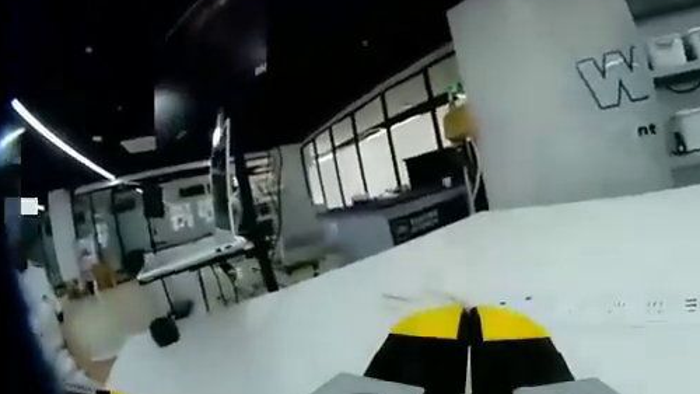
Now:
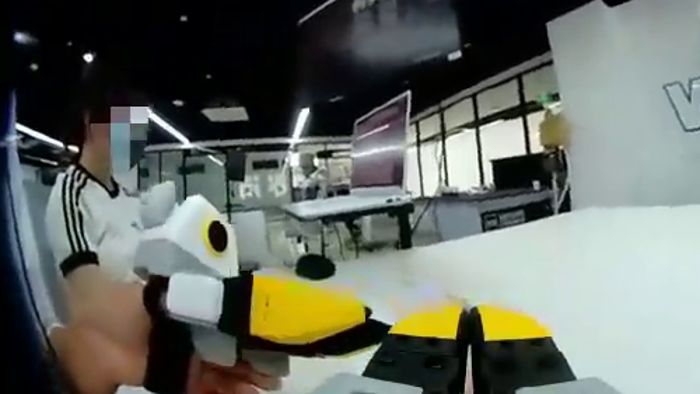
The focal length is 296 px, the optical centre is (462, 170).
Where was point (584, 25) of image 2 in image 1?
[486, 10]
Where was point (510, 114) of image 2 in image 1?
[419, 109]
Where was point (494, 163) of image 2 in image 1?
[408, 162]
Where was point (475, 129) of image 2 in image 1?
[386, 129]
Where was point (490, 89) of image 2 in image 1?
[398, 85]
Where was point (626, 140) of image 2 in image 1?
[538, 124]
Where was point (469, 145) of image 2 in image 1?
[382, 146]
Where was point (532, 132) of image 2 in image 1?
[441, 126]
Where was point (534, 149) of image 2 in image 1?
[444, 143]
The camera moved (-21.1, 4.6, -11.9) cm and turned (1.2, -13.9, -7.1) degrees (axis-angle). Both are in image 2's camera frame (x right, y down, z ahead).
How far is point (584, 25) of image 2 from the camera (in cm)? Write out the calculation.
Same point in image 1: (486, 10)
Lens distortion: too large to triangulate
Depth by eye ≈ 269.6 cm
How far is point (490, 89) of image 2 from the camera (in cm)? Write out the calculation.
Same point in image 1: (398, 85)
Lens distortion: small
Without the rotation = (398, 85) rotated by (-1.2, 13.9, 7.1) degrees = (481, 90)
Disparity in x = 481 − 490 = -9 px, too small to triangulate
Depth by eye ≈ 467.0 cm
